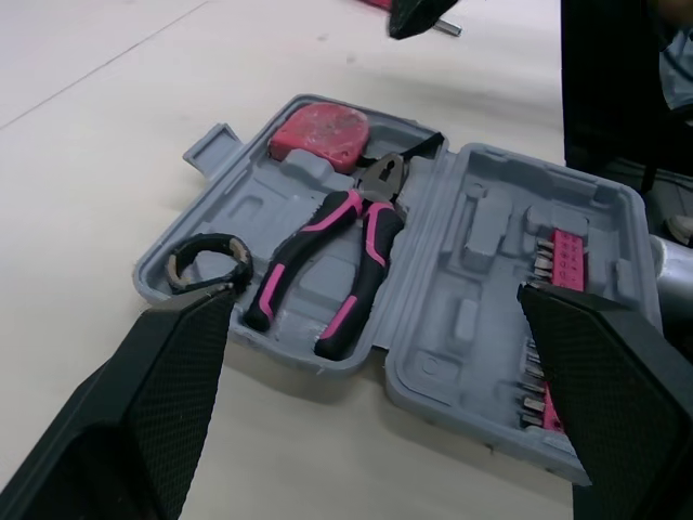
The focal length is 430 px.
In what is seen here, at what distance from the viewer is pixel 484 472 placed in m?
0.177

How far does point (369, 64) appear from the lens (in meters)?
0.411

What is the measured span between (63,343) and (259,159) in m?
0.154

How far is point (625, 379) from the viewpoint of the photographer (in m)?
0.065

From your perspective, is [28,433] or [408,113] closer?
[28,433]

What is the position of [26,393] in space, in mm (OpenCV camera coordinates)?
(-139, 57, 184)

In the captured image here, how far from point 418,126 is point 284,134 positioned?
0.316 ft

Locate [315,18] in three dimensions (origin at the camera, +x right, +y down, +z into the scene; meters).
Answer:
(-0.034, -0.274, 0.473)

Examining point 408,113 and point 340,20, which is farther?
point 340,20

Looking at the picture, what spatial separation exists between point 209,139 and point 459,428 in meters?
0.206

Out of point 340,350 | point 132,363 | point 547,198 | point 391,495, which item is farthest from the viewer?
point 547,198

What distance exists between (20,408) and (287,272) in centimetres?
12.8

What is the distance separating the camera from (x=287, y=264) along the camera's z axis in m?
0.216

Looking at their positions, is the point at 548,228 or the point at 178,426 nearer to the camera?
the point at 178,426

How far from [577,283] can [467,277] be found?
5.7 centimetres

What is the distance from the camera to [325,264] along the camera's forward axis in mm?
233

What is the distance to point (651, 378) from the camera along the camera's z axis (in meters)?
0.061

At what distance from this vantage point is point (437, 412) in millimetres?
173

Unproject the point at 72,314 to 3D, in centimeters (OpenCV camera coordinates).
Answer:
(-13.6, 2.5, 21.0)

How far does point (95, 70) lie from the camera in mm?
363

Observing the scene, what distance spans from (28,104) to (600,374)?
0.405m

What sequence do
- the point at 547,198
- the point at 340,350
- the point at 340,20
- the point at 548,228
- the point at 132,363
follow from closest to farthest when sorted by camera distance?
the point at 132,363 → the point at 340,350 → the point at 548,228 → the point at 547,198 → the point at 340,20

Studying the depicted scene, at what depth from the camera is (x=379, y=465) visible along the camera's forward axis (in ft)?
0.578
